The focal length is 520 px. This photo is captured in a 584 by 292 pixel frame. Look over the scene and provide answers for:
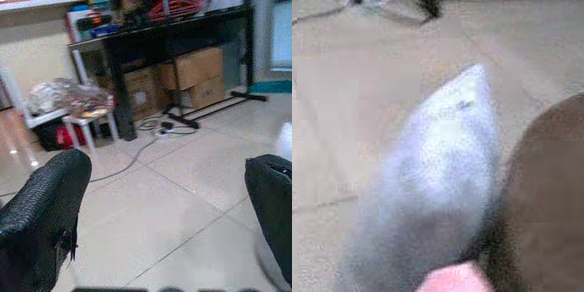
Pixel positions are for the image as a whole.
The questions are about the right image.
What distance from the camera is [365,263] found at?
0.560 m

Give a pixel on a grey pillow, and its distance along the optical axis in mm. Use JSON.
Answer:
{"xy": [424, 184], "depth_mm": 485}

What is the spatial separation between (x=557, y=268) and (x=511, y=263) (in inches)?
1.65

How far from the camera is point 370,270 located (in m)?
0.555

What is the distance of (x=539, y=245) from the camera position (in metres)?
0.466

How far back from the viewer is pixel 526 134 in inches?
24.13

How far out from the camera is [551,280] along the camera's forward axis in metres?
0.437

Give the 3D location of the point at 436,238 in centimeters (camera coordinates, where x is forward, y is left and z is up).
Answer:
(48.7, 0.3, -8.4)

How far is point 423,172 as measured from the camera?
496 millimetres

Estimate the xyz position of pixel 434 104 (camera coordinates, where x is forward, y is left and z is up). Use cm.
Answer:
(59.7, 0.4, 4.8)

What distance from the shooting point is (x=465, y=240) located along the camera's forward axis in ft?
1.684

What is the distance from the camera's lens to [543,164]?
1.794 ft
